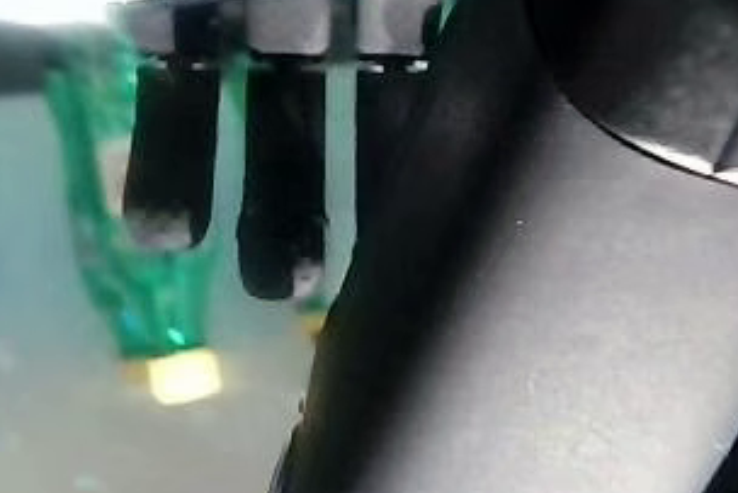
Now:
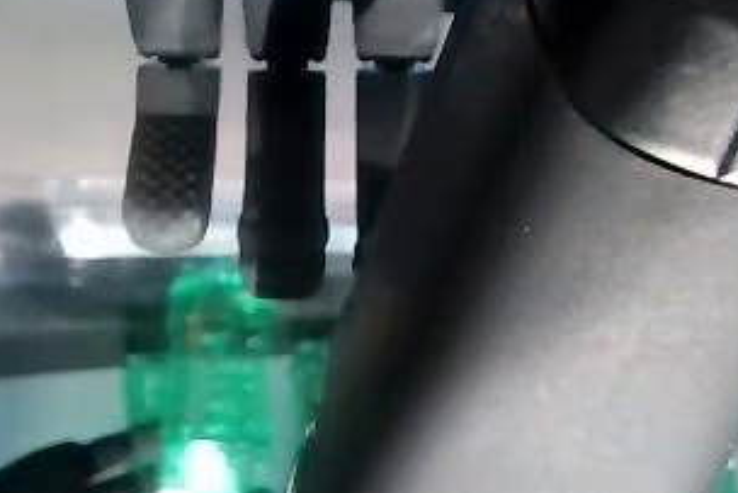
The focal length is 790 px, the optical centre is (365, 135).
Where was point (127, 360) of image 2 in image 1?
[48, 79]
